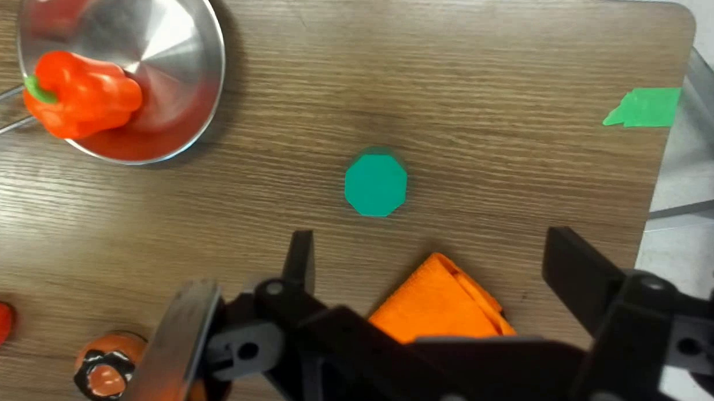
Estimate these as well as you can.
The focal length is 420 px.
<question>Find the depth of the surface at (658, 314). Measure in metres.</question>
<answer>0.096 metres.</answer>
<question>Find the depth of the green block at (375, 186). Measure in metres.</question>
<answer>0.273 metres.</answer>
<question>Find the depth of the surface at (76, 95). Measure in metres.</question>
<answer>0.238 metres.</answer>
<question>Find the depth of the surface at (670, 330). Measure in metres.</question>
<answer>0.091 metres.</answer>
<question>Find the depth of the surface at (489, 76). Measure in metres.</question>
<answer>0.273 metres.</answer>
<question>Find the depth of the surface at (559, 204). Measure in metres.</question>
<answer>0.289 metres.</answer>
